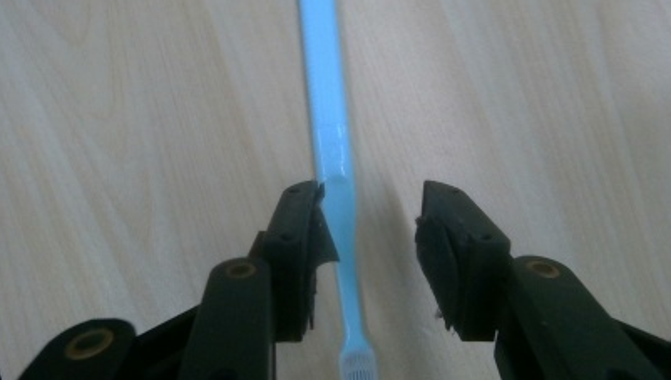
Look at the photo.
Q1. Is the distance from the camera to pixel x=297, y=221 smaller than the distance from the camera to the toothbrush @ x=333, y=153? (yes/no)
A1. yes

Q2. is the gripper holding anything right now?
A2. no, its fingers are open

Q3. Pixel x=628, y=12 — depth? Give it in m. Round it.
A3. 0.13

Q4. Distance between the toothbrush @ x=333, y=153 and pixel x=10, y=79 please
Give it in m. Round it.
A4. 0.12

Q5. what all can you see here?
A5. a light blue toothbrush on a pale wood-grain surface, with two black gripper fingers.

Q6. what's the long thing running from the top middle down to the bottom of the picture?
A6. a light blue toothbrush

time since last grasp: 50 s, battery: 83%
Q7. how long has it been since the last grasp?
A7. 50 seconds

